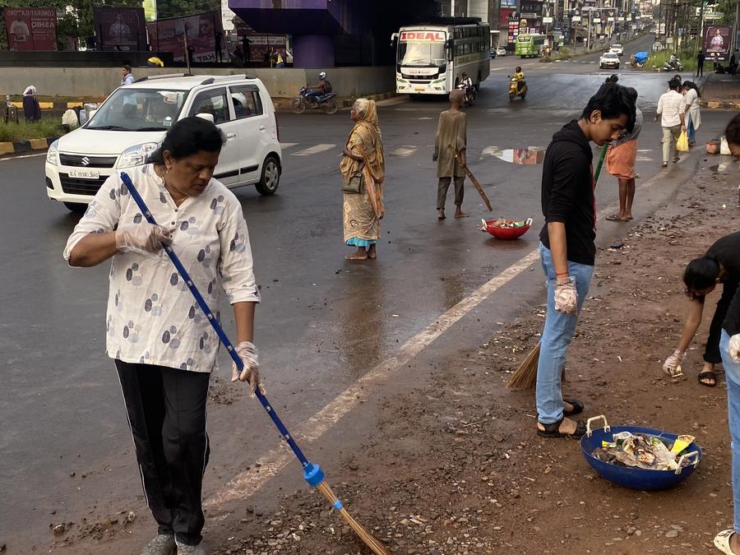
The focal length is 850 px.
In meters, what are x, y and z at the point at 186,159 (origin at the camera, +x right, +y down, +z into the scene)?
(-0.67, -0.43, 3.11)

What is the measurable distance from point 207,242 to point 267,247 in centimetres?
607

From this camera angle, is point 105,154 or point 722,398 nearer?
point 722,398

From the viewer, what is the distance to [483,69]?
38.2m

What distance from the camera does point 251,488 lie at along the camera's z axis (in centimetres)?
417

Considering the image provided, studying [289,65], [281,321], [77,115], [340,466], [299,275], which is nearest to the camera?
[340,466]

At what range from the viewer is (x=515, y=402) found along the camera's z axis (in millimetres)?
5122

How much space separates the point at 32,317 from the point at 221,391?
238 centimetres

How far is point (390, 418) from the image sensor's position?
4948mm

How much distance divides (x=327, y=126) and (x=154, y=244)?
789 inches

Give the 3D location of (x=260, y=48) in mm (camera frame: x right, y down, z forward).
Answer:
(-5072, -10580, 39565)

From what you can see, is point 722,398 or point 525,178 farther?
point 525,178

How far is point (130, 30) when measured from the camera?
33.7m

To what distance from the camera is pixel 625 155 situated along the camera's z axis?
33.5 ft

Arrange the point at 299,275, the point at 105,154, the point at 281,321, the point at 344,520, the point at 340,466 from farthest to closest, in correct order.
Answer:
the point at 105,154 > the point at 299,275 > the point at 281,321 > the point at 340,466 > the point at 344,520

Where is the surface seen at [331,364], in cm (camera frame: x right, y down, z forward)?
(-26, 60, 587)

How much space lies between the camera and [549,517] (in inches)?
150

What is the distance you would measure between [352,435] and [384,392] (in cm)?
64

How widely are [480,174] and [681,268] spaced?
6.59 metres

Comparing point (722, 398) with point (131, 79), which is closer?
point (722, 398)

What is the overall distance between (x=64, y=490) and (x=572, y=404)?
9.12 feet

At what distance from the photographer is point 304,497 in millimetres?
4045

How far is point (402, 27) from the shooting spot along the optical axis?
3248cm
